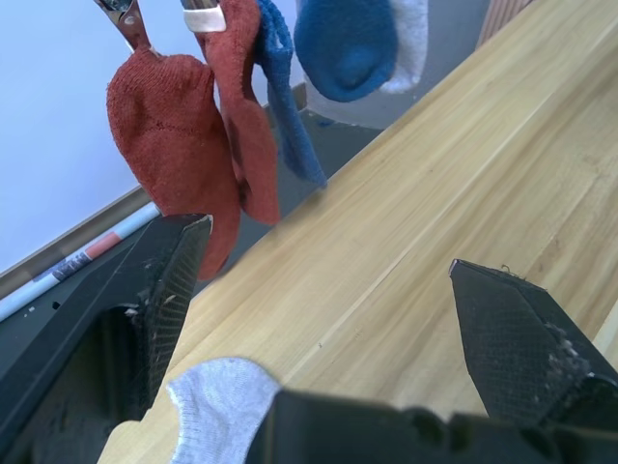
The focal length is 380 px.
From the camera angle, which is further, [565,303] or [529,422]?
[565,303]

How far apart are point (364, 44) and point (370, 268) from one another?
0.579ft

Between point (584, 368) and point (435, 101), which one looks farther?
point (435, 101)

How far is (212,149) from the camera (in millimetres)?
218

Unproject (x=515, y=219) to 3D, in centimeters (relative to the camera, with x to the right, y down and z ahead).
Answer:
(17.9, -1.0, 33.0)

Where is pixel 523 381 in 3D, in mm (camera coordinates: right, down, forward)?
(42, 30, 74)

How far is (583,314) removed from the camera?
28.0 centimetres

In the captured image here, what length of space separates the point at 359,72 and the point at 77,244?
953mm

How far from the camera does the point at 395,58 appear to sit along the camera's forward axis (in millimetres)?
306

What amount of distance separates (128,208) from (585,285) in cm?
102.2

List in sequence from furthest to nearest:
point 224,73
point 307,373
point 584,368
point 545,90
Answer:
point 545,90 → point 307,373 → point 224,73 → point 584,368

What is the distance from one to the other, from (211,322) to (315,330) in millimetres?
85

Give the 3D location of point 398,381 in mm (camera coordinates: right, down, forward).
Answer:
(61, 105, 265)

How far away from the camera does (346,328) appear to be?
0.294m

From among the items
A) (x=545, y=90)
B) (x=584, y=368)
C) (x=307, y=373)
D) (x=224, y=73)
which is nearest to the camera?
(x=584, y=368)

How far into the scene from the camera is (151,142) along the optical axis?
195 mm

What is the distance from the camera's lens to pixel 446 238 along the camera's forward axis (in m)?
0.324

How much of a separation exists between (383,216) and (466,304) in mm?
247

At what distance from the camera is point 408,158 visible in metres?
0.379

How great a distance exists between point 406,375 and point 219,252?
0.156 meters

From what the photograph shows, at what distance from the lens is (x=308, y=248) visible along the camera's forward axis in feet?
1.103

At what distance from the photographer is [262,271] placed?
33.0 centimetres

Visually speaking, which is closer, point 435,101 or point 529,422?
point 529,422
